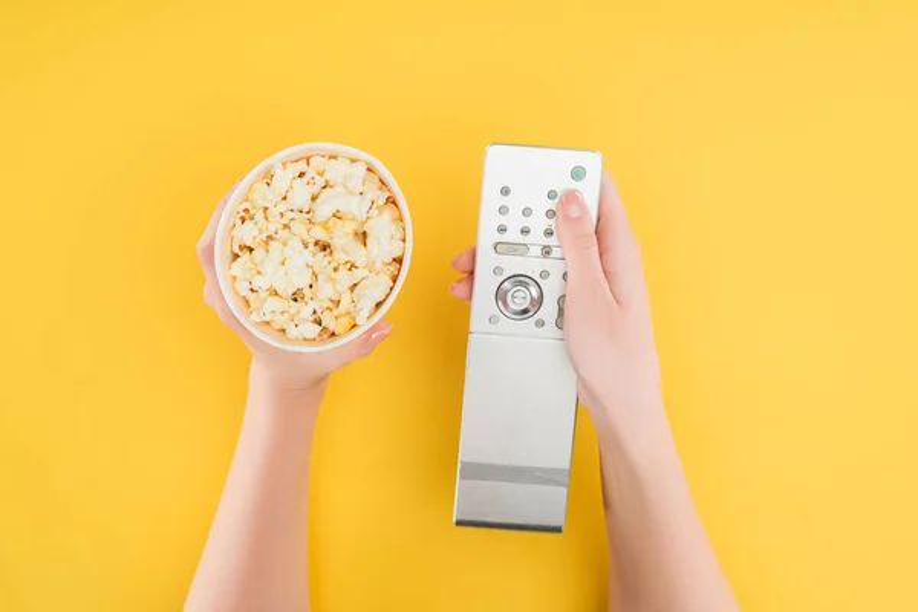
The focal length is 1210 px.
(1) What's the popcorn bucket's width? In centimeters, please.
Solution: About 11.2 centimeters.
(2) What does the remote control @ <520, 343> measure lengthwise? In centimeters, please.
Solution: Roughly 22.2 centimeters.
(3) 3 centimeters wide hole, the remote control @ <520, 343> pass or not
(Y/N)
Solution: N
